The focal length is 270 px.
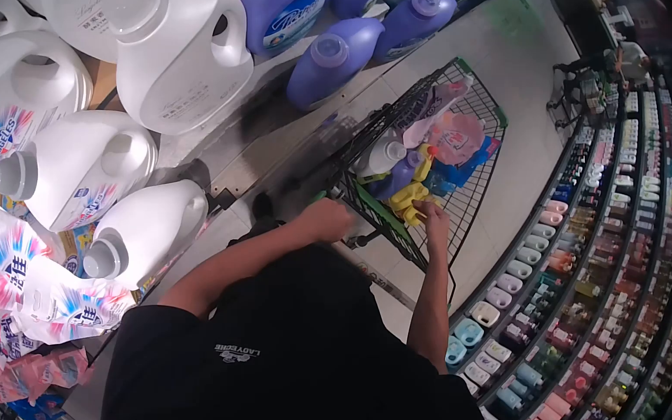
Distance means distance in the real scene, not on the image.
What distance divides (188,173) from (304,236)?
324 mm

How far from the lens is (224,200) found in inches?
23.30

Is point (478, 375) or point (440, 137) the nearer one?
point (440, 137)

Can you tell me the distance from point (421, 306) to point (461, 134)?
0.739m

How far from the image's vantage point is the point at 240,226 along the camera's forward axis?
1.362 m

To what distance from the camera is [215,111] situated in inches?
17.35

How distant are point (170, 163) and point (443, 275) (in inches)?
24.48

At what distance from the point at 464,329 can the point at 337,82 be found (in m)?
1.898

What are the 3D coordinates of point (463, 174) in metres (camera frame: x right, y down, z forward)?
(0.496, -0.137, 0.944)

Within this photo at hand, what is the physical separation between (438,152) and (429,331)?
66.6 centimetres

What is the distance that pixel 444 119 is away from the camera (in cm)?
103.0

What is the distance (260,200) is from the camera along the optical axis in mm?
1408

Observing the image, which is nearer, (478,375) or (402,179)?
(402,179)

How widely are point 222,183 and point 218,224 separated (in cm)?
82.9

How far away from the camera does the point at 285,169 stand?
1.435m

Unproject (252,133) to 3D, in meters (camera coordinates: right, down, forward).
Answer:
(-0.195, -0.180, 0.587)

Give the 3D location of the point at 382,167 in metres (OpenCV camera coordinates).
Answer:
(0.148, -0.134, 0.829)

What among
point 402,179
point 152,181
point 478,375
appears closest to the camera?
point 152,181

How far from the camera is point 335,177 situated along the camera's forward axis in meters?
1.370

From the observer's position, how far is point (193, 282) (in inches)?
12.96

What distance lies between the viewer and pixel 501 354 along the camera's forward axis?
1337 mm

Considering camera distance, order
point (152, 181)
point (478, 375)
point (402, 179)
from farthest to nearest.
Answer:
point (478, 375), point (402, 179), point (152, 181)
